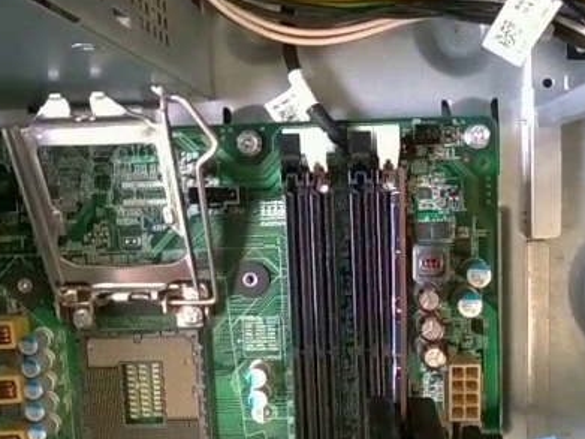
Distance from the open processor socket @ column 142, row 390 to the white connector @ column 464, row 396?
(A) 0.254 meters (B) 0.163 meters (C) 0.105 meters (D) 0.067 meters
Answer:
(C) 0.105 meters
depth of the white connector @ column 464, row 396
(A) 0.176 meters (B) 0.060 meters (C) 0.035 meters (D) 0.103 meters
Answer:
(A) 0.176 meters
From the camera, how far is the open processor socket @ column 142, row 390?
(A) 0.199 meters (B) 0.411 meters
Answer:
(A) 0.199 meters
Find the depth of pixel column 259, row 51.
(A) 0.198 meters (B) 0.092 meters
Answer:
(A) 0.198 meters
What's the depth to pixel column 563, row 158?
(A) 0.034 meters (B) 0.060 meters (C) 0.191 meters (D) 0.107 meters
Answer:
(C) 0.191 meters
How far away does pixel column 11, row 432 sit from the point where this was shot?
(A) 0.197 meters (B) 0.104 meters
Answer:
(A) 0.197 meters
